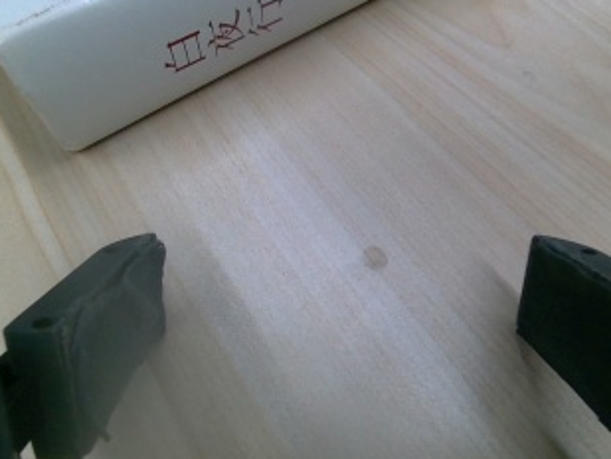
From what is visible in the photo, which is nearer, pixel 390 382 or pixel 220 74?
pixel 390 382

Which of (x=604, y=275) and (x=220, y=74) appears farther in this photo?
(x=220, y=74)

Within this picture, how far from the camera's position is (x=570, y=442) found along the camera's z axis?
8.8 cm

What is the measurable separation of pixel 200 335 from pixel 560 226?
0.312 ft

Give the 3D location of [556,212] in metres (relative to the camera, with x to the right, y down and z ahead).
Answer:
(0.067, -0.004, 0.115)

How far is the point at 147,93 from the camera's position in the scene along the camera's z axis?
0.400 ft

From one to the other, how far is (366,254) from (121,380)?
2.45 inches

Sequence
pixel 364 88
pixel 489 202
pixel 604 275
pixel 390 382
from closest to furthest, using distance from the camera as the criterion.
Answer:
pixel 604 275, pixel 390 382, pixel 489 202, pixel 364 88

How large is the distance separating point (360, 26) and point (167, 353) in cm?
12.4

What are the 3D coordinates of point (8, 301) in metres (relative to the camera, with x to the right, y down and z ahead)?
(-0.072, 0.018, 0.103)

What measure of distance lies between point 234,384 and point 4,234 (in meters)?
0.07

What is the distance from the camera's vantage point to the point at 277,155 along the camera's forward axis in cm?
12.4

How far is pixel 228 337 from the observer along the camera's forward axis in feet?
0.32

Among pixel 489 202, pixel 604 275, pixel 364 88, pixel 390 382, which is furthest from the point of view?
pixel 364 88

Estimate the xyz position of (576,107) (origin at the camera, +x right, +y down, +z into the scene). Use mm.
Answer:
(84, -38, 133)

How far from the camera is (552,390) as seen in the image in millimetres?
93

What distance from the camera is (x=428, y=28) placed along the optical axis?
151 mm

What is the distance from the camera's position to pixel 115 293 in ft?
0.23

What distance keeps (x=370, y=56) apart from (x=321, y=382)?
4.17 inches

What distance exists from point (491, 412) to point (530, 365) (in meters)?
0.01

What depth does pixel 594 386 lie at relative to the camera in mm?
70

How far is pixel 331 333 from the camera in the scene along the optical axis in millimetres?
99

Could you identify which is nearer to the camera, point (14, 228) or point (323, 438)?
point (323, 438)
